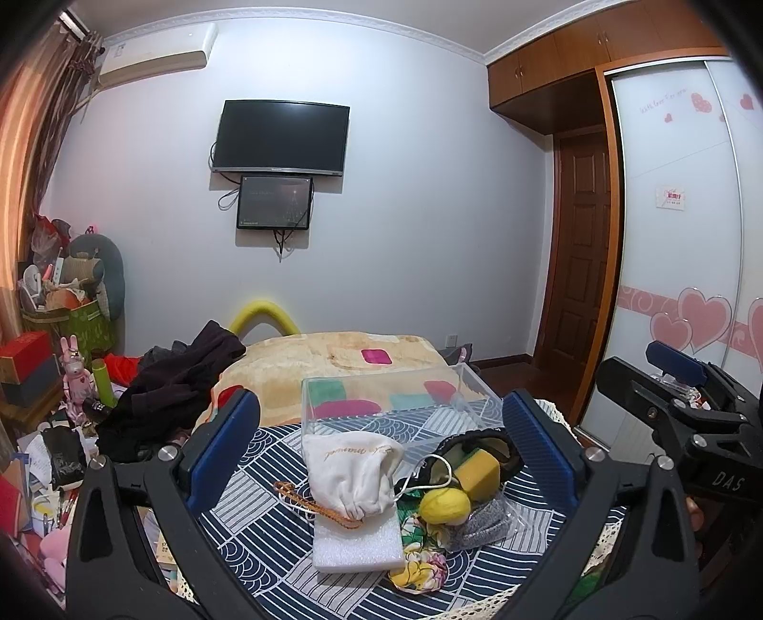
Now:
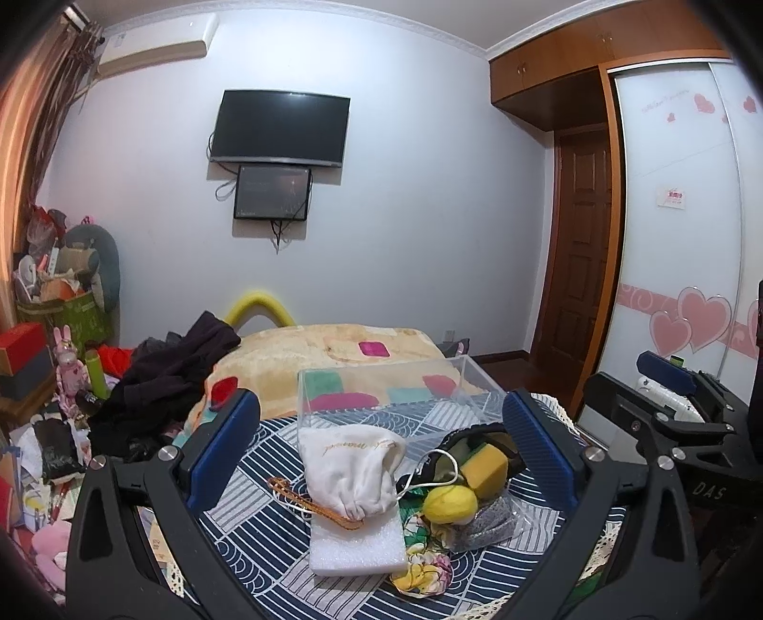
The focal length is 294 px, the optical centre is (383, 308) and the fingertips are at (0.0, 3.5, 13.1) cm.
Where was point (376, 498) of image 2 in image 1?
[375, 499]
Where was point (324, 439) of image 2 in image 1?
[326, 445]
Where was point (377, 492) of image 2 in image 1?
[376, 494]
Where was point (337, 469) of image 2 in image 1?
[338, 473]
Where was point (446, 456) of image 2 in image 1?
[441, 460]
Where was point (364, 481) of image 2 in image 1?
[363, 483]
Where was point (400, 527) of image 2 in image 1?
[398, 527]
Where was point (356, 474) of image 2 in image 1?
[356, 477]
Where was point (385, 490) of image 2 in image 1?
[383, 492]
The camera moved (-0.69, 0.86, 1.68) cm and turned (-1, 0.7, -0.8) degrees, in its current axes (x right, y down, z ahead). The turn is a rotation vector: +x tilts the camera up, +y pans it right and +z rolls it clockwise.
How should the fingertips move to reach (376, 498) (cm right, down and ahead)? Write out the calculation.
In image 1: (375, 499)
Lens distortion: too large to triangulate
Estimated depth ≈ 19.5 cm
Right of the camera ≈ -0.5 cm
Down from the camera ≈ 14.8 cm
Offset = (right, down, depth) - fingertips = (-0.5, 14.8, 19.5) - (0.0, 3.5, 13.1) = (-0.5, 11.3, 6.4) cm
Between the fingers? no
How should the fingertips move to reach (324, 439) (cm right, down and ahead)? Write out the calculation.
In image 1: (326, 445)
Lens distortion: small
Without the rotation = (326, 445) rotated by (1, -0.7, 0.8) degrees = (321, 438)
Disparity in x = 321 - 324 = -3 px, too small to triangulate
Estimated depth ≈ 23.6 cm
Right of the camera ≈ -5.2 cm
Down from the camera ≈ 11.5 cm
Offset = (right, down, depth) - fingertips = (-5.2, 11.5, 23.6) - (0.0, 3.5, 13.1) = (-5.2, 8.0, 10.5) cm
Between the fingers? no
